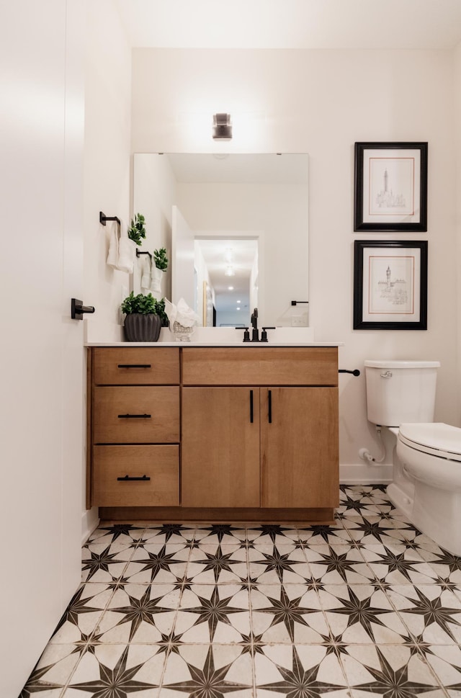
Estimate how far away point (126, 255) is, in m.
1.949
